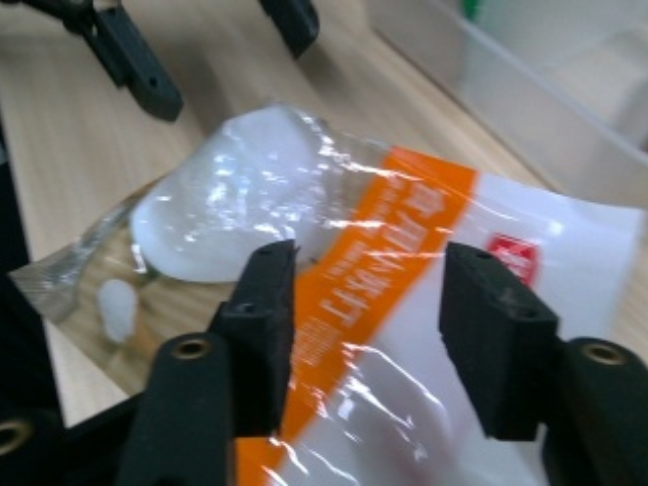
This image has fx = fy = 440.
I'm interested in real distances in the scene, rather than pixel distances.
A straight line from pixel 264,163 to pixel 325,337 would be 7.6 cm long.
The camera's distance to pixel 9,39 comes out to 30.7 cm.
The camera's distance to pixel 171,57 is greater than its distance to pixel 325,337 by 13.7 cm.
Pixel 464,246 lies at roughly 9.7 cm from the camera.
